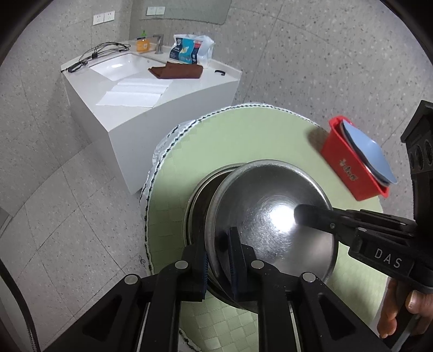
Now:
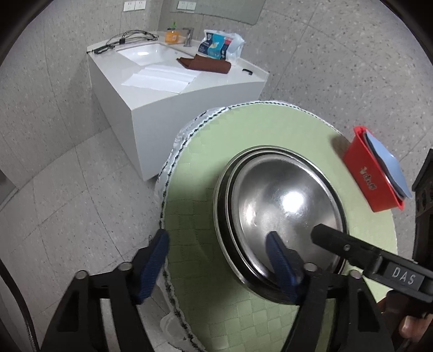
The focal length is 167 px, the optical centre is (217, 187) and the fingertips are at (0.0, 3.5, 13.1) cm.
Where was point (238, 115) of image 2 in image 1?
[209, 126]
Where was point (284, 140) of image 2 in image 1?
[259, 143]
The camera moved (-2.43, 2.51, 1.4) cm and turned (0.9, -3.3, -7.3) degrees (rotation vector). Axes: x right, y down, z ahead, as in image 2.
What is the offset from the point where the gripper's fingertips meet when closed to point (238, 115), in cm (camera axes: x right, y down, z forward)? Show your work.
Same point in image 1: (209, 126)
Lens distortion: too large to triangulate
Depth by eye: about 29.9 cm
Right of the camera: about 4.2 cm
Down from the camera: about -14.0 cm
Offset = (right, down, depth) - fingertips = (4.2, -14.0, 29.9) - (0.0, 3.5, 13.1) = (4.2, -17.5, 16.8) cm
Between the fingers? no
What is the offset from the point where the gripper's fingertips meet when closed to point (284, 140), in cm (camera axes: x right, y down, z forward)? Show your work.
Same point in image 1: (259, 143)
Lens distortion: too large to triangulate
Depth by eye: about 29.7 cm
Right of the camera: about 13.0 cm
Down from the camera: about -9.1 cm
Offset = (right, down, depth) - fingertips = (13.0, -9.1, 29.7) - (0.0, 3.5, 13.1) = (13.0, -12.6, 16.6) cm
Between the fingers? no
